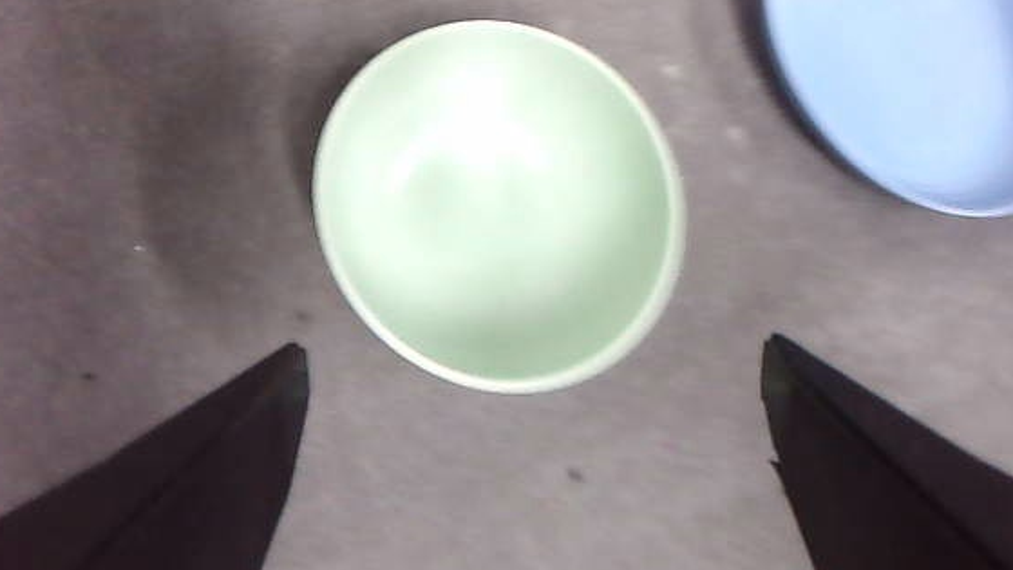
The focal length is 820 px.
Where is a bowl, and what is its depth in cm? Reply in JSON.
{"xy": [496, 203], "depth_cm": 34.4}
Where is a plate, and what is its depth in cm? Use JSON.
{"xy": [923, 35], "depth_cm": 45.0}
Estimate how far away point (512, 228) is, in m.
0.34
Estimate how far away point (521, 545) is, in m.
0.32
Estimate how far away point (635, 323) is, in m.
0.30
